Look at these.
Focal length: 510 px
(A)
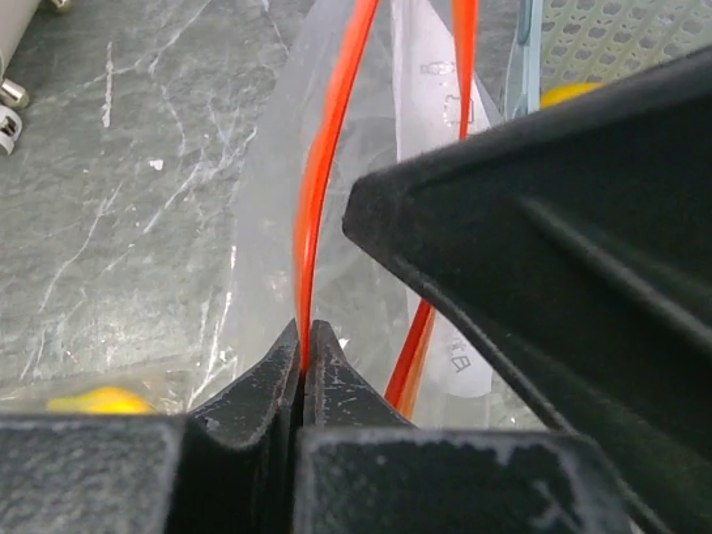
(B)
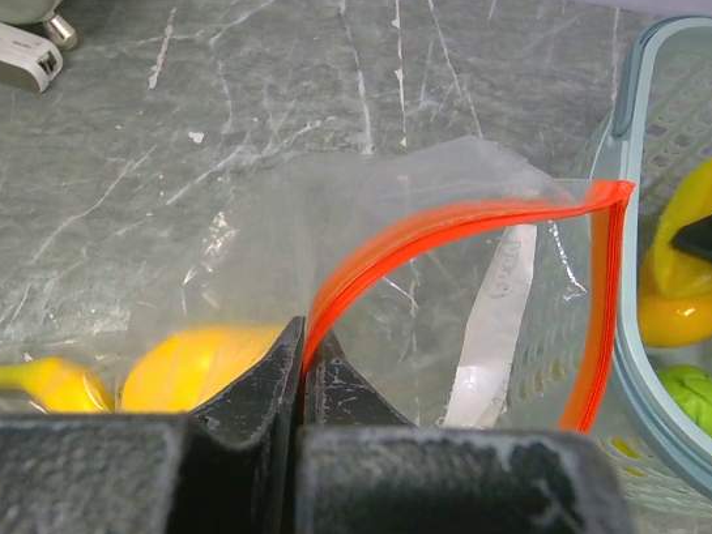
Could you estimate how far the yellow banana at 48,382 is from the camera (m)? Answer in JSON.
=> {"answer_m": 0.291}
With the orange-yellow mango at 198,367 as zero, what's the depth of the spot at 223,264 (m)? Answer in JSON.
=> {"answer_m": 0.091}
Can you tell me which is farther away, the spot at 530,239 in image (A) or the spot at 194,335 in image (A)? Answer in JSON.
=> {"answer": "spot at 194,335 in image (A)"}
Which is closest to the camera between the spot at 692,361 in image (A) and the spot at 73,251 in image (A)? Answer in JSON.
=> {"answer": "spot at 692,361 in image (A)"}
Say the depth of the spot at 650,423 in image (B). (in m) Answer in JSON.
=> {"answer_m": 0.205}
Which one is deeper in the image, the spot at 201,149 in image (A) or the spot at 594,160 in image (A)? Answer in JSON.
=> {"answer": "spot at 201,149 in image (A)"}
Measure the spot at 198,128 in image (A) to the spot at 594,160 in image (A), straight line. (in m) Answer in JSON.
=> {"answer_m": 0.466}
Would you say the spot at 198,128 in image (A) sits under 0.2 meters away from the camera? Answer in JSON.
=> {"answer": false}
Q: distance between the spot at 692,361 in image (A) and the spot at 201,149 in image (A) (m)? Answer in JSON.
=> {"answer_m": 0.461}
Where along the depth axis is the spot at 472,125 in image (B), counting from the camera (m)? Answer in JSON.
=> {"answer_m": 0.487}
